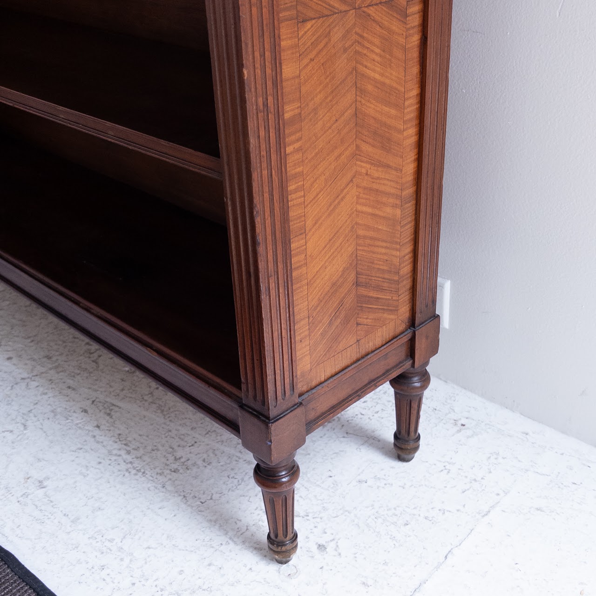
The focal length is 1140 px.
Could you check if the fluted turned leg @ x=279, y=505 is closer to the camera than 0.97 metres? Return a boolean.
false
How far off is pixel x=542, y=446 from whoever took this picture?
2.21 metres
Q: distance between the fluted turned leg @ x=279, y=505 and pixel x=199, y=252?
0.61 metres
